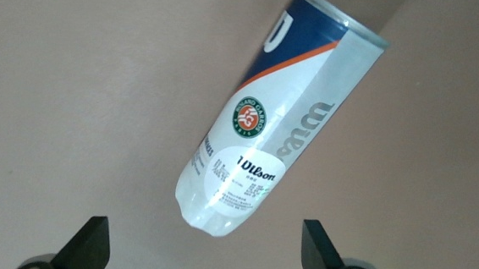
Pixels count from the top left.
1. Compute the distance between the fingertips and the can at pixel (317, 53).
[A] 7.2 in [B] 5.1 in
B
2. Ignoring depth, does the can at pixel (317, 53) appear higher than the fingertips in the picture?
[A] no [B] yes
B
